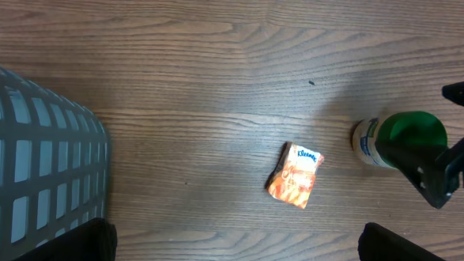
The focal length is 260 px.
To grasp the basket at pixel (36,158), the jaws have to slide left.
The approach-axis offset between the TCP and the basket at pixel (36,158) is 7.7 centimeters.
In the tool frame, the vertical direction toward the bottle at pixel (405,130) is down.
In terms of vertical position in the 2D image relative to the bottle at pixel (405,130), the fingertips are further down.
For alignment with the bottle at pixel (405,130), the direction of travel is right.
